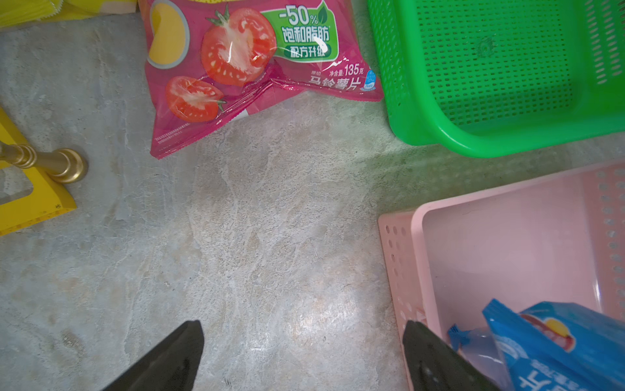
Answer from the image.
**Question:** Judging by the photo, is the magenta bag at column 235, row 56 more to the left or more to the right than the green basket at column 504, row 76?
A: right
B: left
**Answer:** B

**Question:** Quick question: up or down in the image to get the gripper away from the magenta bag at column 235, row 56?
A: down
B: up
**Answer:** A

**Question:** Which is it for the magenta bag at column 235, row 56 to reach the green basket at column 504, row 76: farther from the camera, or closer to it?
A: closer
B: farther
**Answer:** B

